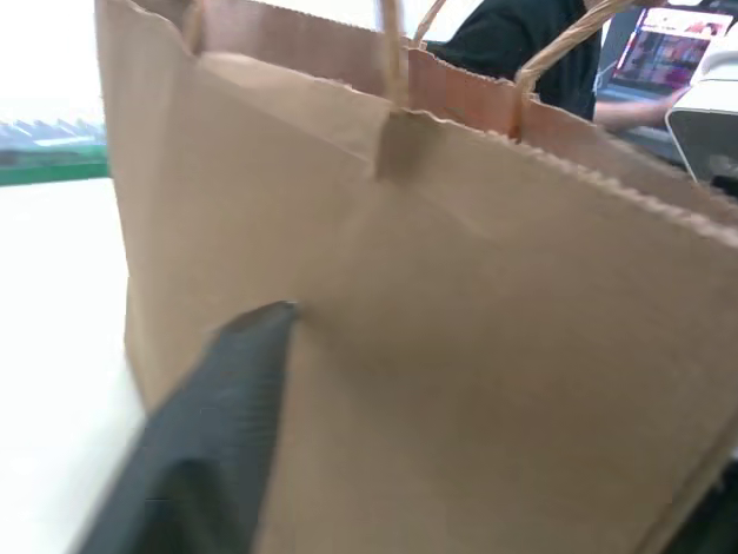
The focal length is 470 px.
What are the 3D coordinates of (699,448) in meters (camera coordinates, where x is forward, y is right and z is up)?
(0.064, 0.047, -0.024)

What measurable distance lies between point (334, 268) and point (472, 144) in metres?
0.036

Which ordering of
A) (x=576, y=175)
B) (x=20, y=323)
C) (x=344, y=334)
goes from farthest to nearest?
(x=20, y=323), (x=344, y=334), (x=576, y=175)

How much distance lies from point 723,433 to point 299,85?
0.092 metres

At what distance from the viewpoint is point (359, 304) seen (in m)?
0.088

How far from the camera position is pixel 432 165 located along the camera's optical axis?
0.241ft

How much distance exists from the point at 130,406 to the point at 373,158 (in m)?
0.201

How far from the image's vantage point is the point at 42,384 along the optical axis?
0.752 ft

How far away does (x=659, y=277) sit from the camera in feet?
0.209

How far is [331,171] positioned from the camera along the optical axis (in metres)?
0.090

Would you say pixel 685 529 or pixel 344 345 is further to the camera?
pixel 344 345

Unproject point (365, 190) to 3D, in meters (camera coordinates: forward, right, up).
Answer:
(0.083, -0.001, 0.015)

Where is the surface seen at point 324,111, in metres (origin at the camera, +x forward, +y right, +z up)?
(0.089, -0.009, 0.032)

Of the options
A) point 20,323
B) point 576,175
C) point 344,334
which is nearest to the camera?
point 576,175

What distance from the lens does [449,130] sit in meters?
0.071

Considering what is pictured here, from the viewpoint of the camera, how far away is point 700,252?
0.199 feet

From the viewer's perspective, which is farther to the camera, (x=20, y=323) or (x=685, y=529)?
(x=20, y=323)

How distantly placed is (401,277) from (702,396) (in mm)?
47

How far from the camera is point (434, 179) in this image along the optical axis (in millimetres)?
73

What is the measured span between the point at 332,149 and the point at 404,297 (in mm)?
32

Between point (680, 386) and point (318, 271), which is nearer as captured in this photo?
point (680, 386)

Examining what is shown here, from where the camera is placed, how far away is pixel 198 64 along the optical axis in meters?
0.124
